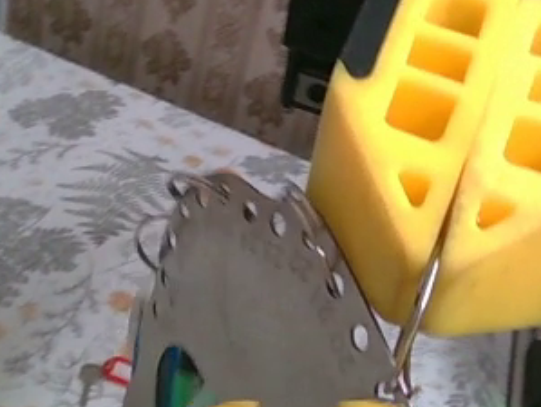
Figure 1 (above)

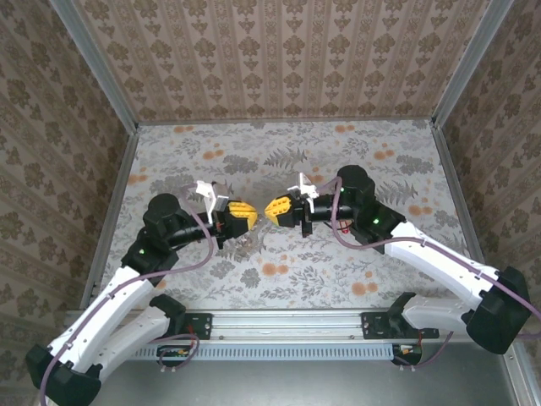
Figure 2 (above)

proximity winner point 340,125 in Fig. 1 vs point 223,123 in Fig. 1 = Point 340,125 in Fig. 1.
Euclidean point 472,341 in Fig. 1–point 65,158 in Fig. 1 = 16 inches.
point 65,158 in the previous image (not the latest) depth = 26 inches.
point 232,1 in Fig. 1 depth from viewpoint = 31 inches.
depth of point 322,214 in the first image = 5 inches.
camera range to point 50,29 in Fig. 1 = 36 inches.
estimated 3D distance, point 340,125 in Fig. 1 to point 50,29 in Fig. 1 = 35 inches.
